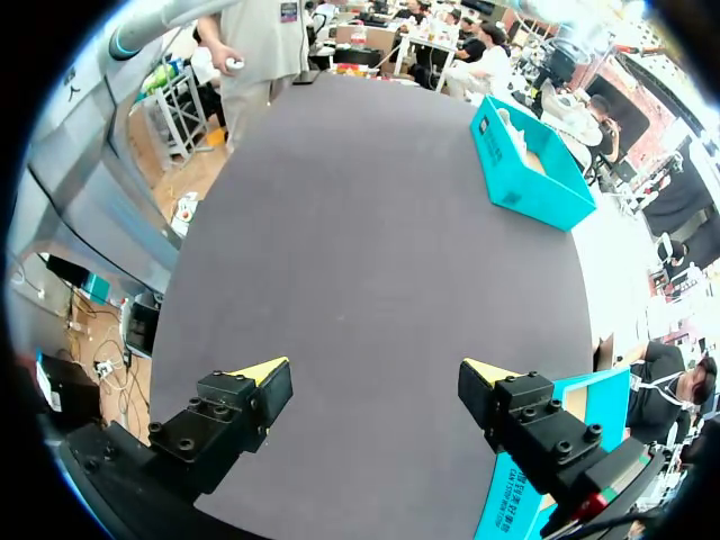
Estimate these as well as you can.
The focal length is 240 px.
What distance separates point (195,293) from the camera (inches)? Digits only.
12.8
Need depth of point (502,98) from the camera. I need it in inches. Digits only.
104.2
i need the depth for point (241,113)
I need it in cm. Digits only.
65.9
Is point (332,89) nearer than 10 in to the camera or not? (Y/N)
N
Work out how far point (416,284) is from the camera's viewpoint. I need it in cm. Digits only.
39.4
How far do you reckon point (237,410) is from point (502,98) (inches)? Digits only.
176.0
